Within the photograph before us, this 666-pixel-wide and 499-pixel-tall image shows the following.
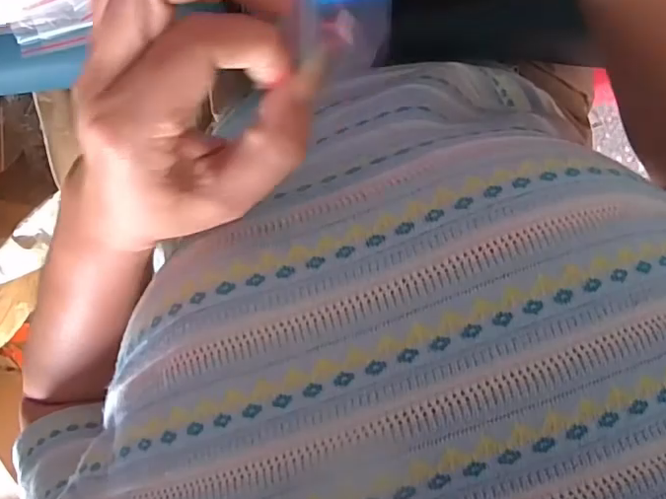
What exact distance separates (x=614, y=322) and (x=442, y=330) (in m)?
0.058

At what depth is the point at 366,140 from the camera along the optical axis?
0.876 ft

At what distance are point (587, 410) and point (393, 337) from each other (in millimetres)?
69

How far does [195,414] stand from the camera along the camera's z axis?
0.675 ft

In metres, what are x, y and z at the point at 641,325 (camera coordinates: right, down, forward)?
(0.102, 0.030, 0.184)

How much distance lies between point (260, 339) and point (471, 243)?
0.079m

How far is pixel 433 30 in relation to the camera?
39.3 cm

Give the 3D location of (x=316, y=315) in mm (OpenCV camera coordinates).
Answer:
(-5, 23, 210)

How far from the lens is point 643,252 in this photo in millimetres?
195

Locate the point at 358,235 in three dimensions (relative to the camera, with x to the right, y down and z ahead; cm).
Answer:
(0.9, -0.5, 21.7)

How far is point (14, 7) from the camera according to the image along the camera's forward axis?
0.309 meters

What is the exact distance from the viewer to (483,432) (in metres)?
0.182

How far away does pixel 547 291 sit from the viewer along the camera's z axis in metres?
0.193

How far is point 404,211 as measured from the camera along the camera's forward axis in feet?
0.710

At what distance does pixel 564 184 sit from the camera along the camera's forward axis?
209 mm
